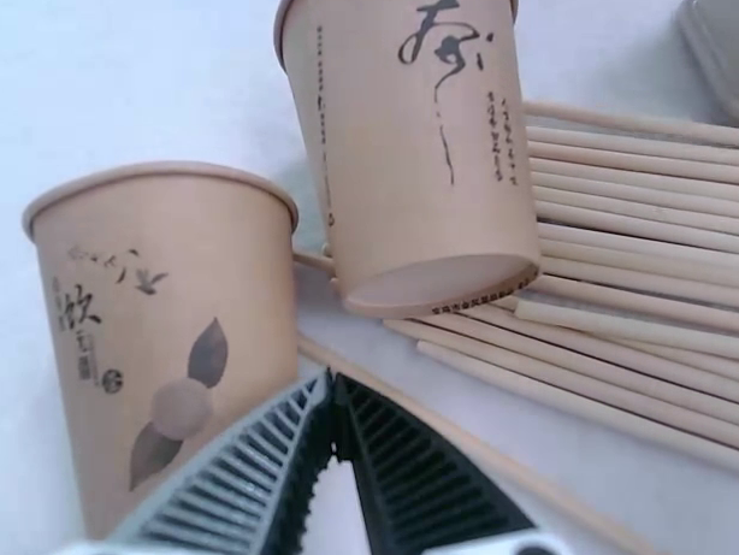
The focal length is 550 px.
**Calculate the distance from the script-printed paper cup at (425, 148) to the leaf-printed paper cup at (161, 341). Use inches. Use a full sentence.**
The leaf-printed paper cup at (161, 341) lies at a distance from the script-printed paper cup at (425, 148) of about 2.9 inches.

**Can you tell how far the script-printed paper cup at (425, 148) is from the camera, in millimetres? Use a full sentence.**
The camera is separated from the script-printed paper cup at (425, 148) by 119 millimetres.

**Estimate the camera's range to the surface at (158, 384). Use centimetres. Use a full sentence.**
The surface at (158, 384) has a depth from the camera of 12.4 centimetres.

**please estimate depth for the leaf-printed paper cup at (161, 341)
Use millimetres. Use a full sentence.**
Relative to the camera, the leaf-printed paper cup at (161, 341) sits at a depth of 125 millimetres.

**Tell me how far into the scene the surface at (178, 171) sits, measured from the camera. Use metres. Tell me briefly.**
The surface at (178, 171) sits 0.128 metres from the camera.

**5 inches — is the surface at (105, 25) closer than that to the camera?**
No.

